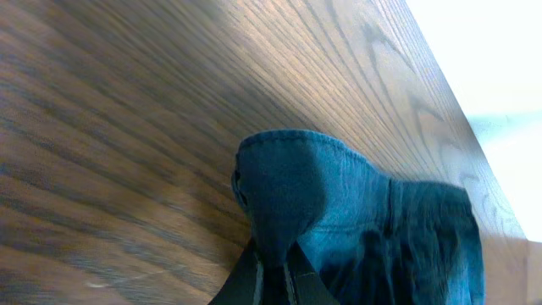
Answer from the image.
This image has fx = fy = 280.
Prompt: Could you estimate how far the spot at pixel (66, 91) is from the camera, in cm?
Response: Roughly 10.4 centimeters from the viewpoint.

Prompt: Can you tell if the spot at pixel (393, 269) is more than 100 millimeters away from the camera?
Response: yep

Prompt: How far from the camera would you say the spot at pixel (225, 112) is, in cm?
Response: 15.0 centimeters from the camera.

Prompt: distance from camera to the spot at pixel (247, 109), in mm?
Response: Roughly 160 millimeters.

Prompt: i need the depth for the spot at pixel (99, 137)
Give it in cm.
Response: Depth: 11.0 centimeters.

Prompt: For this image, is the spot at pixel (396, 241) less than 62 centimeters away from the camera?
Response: yep

